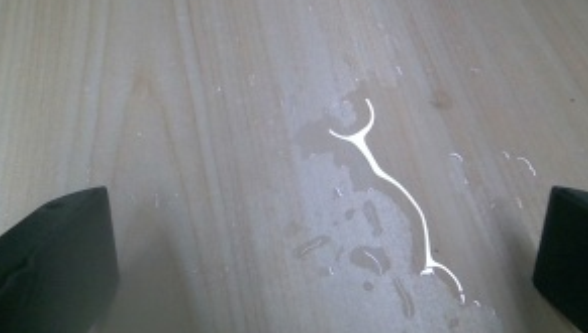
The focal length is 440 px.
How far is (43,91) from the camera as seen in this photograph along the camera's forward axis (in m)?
0.120

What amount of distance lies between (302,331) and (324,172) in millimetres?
38

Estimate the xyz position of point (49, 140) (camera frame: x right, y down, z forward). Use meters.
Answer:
(-0.064, -0.007, 0.113)

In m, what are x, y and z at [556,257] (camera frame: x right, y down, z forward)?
(0.048, 0.017, 0.080)

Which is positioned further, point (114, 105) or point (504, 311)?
point (114, 105)

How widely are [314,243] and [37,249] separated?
0.058 metres

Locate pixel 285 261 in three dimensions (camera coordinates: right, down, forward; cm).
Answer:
(-0.2, 2.1, 9.8)

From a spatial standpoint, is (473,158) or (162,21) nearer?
(473,158)

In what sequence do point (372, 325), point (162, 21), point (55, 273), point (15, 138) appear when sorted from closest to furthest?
point (55, 273) < point (372, 325) < point (15, 138) < point (162, 21)

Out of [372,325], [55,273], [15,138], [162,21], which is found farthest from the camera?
[162,21]

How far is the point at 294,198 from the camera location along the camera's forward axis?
0.105 m

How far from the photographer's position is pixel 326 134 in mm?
114

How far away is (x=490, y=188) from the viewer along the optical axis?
0.352ft

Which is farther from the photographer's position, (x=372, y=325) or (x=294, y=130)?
(x=294, y=130)

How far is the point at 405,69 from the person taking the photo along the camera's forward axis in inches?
4.93

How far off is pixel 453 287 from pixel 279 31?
0.085 m

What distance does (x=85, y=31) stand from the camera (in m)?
0.131

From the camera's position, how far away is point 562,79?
0.124m

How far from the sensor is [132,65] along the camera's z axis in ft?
0.410

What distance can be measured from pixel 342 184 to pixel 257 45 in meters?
0.051

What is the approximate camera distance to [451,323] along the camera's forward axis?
0.301 ft

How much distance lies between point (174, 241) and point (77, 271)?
0.111 ft

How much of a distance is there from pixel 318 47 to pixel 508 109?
0.180 ft
